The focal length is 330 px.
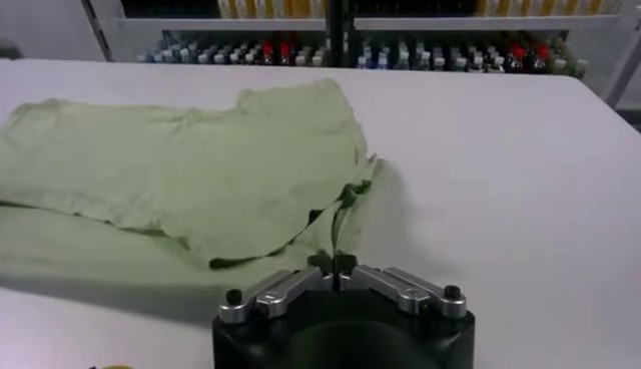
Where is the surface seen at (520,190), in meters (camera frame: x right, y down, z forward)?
(0.222, 0.002, 0.373)

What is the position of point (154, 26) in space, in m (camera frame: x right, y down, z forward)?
(-0.692, -0.660, 1.345)

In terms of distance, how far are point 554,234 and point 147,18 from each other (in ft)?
5.151

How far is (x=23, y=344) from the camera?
0.265 metres

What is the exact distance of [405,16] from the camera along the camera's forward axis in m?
1.197

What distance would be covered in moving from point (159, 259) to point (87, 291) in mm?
65

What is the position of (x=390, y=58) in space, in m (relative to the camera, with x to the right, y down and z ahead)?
(0.273, -0.535, 1.368)

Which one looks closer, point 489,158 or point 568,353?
point 568,353

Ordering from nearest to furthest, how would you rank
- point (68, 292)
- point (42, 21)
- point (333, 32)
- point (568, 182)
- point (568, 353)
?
point (568, 353), point (68, 292), point (568, 182), point (333, 32), point (42, 21)

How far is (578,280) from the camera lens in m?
0.286

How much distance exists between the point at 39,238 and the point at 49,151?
0.187 meters

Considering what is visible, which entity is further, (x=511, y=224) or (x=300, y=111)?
(x=300, y=111)

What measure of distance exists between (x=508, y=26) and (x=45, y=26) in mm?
2627

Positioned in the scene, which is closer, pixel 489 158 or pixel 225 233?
pixel 225 233

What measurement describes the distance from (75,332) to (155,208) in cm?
13.9

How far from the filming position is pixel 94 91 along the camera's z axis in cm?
61.2

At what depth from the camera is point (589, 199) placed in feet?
1.174

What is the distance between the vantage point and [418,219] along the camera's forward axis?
34.6cm

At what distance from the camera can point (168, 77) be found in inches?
25.51

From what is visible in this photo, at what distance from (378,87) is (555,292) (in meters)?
0.414

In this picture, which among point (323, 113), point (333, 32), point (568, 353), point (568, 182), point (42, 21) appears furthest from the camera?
point (42, 21)

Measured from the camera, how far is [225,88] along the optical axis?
1.965 ft

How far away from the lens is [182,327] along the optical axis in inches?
10.59
